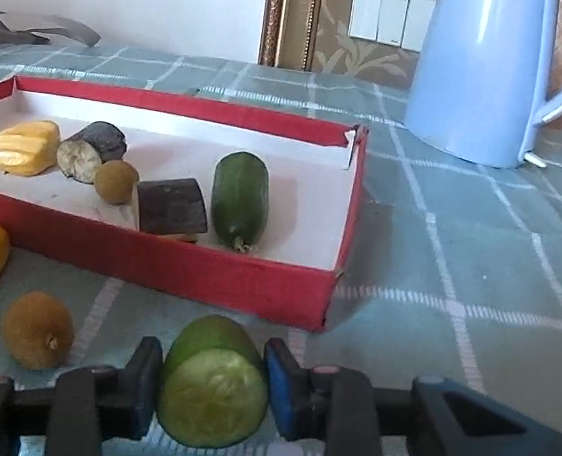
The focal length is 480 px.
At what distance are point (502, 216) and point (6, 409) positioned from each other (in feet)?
1.236

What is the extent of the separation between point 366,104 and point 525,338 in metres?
0.381

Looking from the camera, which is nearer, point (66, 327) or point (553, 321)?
point (66, 327)

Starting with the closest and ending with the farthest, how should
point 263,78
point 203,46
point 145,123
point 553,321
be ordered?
point 553,321, point 145,123, point 263,78, point 203,46

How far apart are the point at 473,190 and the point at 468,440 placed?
37.0 cm

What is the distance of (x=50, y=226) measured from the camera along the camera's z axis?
21.5 centimetres

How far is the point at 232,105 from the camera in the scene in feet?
1.204

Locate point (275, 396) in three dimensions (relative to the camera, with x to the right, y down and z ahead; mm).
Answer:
(-1, 41, 113)

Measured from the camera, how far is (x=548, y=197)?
1.399ft

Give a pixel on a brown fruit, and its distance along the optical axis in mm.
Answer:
(36, 329), 161 mm

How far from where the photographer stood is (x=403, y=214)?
0.335 metres

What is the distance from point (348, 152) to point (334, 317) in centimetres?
16.9

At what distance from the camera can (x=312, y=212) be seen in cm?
30.7

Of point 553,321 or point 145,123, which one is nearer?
point 553,321

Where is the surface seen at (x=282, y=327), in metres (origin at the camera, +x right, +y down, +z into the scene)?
(0.001, 0.046, 0.218)

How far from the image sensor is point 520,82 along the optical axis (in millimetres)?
430

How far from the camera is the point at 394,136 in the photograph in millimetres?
485

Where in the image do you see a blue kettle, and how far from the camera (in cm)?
(500, 55), 42.3 cm

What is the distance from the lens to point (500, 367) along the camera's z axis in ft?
0.715
